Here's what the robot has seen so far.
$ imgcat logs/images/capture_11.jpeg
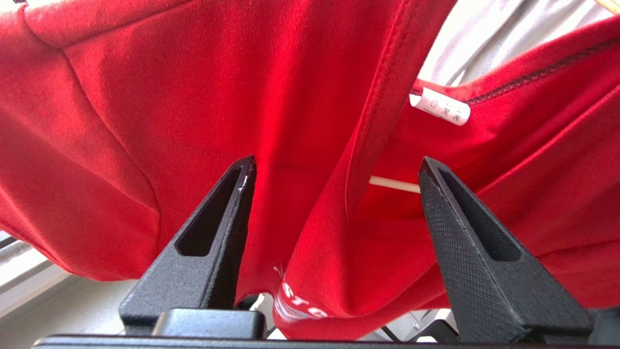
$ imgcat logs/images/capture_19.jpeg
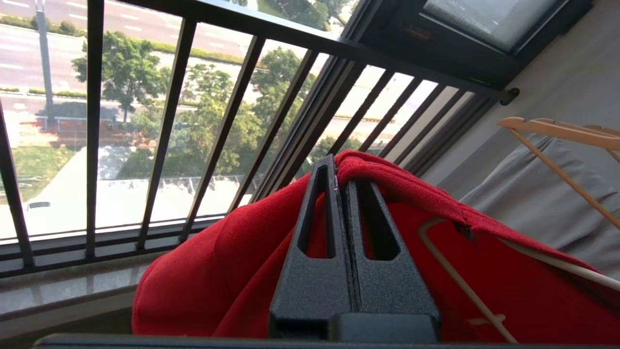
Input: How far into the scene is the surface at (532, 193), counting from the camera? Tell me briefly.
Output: It's roughly 77.1 centimeters from the lens.
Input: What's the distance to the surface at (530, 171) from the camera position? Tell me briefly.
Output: Close to 77.0 centimeters.
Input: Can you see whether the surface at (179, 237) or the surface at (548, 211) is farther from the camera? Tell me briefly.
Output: the surface at (179, 237)
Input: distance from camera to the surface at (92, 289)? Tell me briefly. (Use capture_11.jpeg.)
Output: It's about 117.9 centimeters away.
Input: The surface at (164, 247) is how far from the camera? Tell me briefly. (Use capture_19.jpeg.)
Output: Its depth is about 104.7 centimeters.
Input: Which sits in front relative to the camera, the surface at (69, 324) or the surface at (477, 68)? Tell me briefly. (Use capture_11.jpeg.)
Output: The nearer one is the surface at (477, 68).
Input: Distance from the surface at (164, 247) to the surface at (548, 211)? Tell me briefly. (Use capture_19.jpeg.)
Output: 110.0 centimeters
